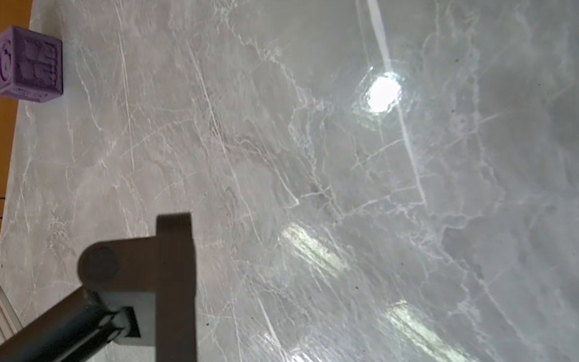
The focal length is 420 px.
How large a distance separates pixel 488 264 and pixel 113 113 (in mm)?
315

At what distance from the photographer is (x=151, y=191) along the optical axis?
1.125 feet

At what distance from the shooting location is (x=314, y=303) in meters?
0.256

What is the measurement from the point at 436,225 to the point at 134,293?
170 millimetres

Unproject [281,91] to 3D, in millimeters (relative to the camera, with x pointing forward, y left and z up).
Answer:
(276, 9, 50)

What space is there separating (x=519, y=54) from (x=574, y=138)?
1.53 inches

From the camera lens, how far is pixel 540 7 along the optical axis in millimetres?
211

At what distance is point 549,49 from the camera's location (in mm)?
209

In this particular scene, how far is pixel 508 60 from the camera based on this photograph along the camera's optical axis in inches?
8.48

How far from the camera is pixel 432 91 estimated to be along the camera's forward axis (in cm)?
23.0

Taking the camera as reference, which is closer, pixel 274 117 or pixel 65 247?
pixel 274 117

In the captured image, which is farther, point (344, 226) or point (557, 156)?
point (344, 226)

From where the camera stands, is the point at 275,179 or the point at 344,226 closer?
the point at 344,226

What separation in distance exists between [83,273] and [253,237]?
0.645 ft

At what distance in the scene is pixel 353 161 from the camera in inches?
9.78

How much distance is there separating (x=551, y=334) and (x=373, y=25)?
0.155 metres

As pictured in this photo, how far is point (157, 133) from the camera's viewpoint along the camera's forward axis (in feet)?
1.120

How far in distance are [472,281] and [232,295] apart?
145 mm

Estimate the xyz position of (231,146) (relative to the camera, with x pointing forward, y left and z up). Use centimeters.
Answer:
(29.6, 4.2, 2.1)

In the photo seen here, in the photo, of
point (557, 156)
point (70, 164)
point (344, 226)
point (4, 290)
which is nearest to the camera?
point (557, 156)

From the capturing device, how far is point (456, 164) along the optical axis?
0.222 metres

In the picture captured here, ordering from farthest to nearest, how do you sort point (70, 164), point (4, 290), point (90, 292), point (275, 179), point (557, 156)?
point (4, 290)
point (70, 164)
point (275, 179)
point (557, 156)
point (90, 292)

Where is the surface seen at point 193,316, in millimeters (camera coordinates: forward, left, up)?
(77, 18, -24)
